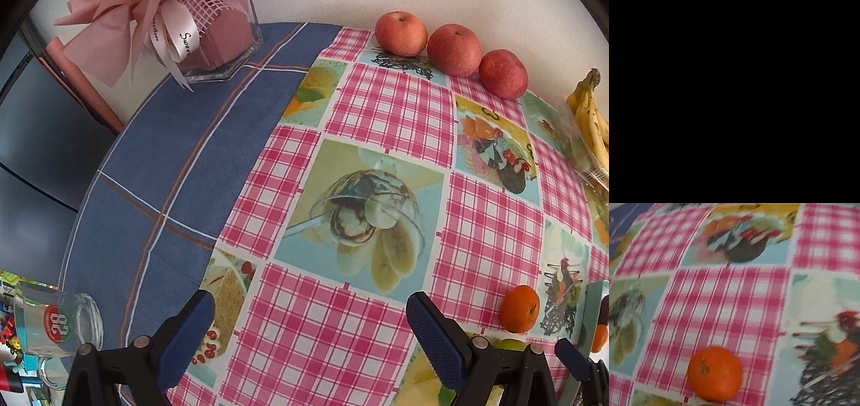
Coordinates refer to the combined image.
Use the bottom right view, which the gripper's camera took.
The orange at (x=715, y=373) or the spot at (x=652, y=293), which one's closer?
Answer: orange at (x=715, y=373)
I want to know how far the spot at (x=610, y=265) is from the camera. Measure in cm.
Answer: 31.7
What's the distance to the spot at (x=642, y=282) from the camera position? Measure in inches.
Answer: 10.1
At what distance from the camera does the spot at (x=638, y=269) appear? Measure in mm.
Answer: 273
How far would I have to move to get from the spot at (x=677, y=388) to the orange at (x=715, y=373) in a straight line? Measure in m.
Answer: 0.055
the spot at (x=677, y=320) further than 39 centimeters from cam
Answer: No
